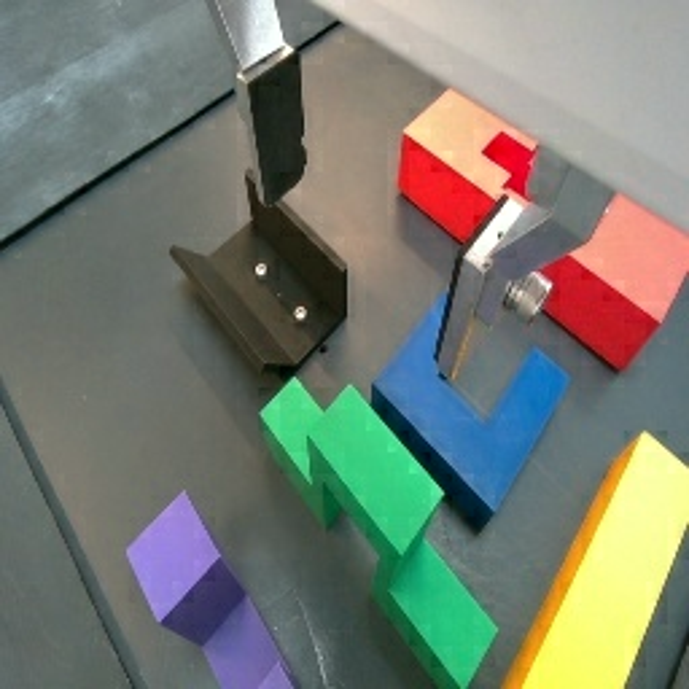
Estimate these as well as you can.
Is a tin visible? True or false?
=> false
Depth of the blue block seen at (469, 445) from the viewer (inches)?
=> 10.8
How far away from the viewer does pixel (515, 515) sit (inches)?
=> 11.2
